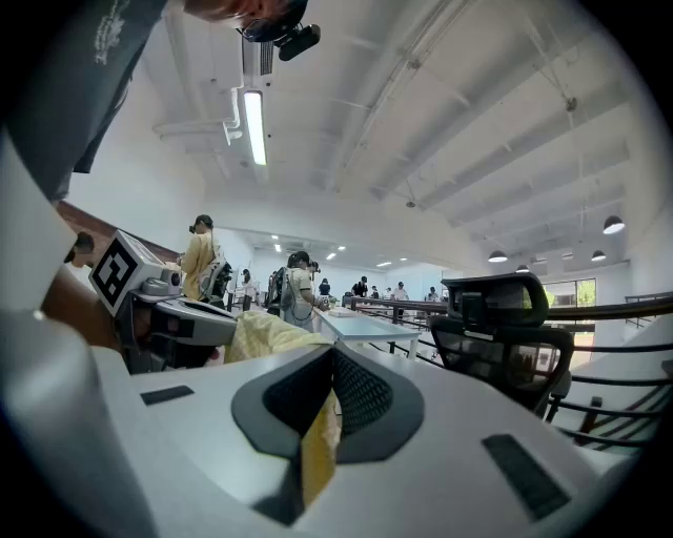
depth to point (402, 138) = 2.19m
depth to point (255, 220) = 3.24m
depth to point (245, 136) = 1.99m
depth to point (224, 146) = 2.11m
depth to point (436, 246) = 4.56m
